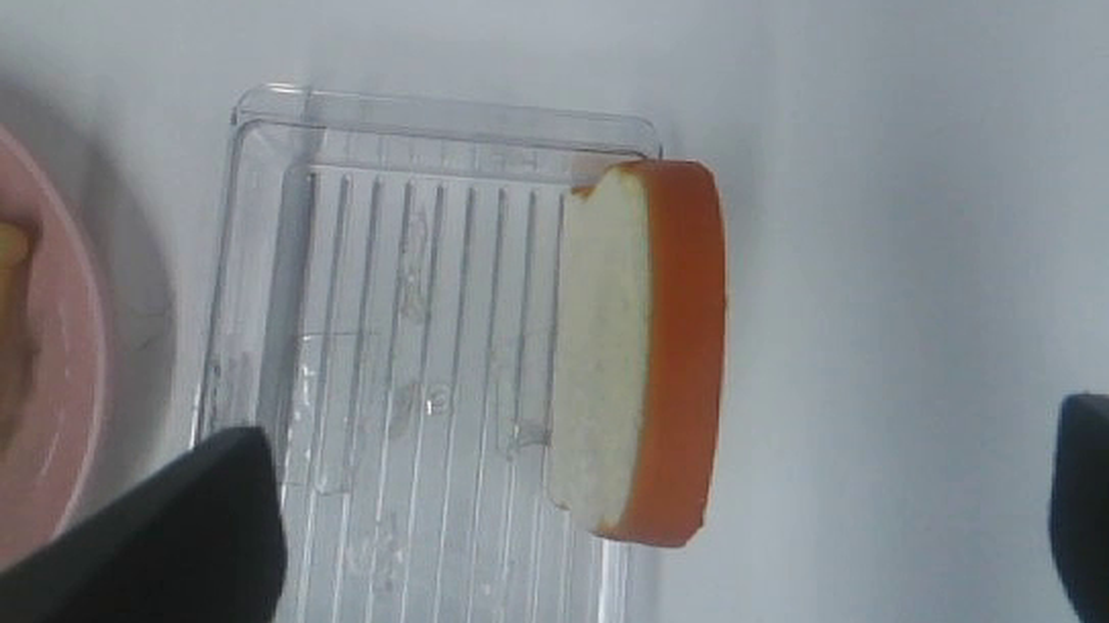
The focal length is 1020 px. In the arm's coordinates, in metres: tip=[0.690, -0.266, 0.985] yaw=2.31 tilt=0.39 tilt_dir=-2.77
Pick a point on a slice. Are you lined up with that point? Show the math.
Slice: pixel (642, 284)
Spot straight below the gripper: (533, 297)
Offset right in the picture: about 0.018 m
Offset up in the picture: about 0.014 m
Picture right, in the arm's axes = (cos(yaw), sin(yaw)) = (cos(2.31), sin(2.31)) = (-0.674, 0.739)
Picture up, in the arm's axes = (-sin(yaw), cos(yaw)) = (-0.739, -0.674)
Move = offset right * picture right + offset up * picture up = 0.018 * (-0.674, 0.739) + 0.014 * (-0.739, -0.674) = (-0.022, 0.004) m
Target = tip + move = (0.690, -0.266) + (-0.022, 0.004) = (0.668, -0.262) m
Distance to move = sqrt((-0.022)^2 + 0.004^2) = 0.022 m
Lined up (within 0.02 m)? 0.022 >= 0.02, so no
